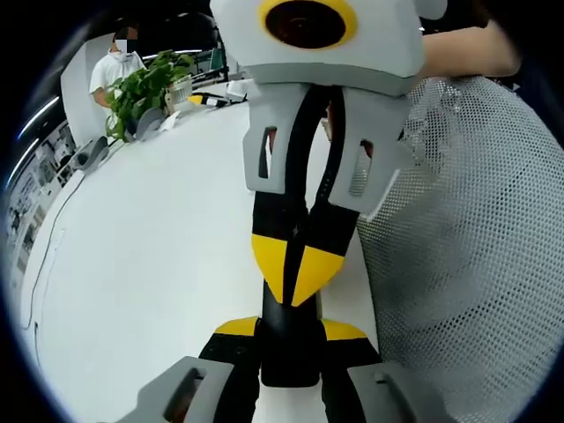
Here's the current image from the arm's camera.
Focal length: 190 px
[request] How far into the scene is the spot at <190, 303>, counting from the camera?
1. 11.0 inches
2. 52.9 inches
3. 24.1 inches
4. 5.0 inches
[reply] 4
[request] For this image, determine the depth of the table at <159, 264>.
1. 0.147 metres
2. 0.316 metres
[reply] 1
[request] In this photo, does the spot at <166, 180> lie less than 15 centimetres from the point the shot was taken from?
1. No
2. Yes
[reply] 1
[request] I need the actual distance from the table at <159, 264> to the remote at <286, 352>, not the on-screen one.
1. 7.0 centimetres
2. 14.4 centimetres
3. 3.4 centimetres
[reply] 2
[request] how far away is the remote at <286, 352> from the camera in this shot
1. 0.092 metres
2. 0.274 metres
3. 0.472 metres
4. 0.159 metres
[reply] 1
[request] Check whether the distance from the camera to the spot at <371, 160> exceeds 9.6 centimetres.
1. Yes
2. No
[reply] 2
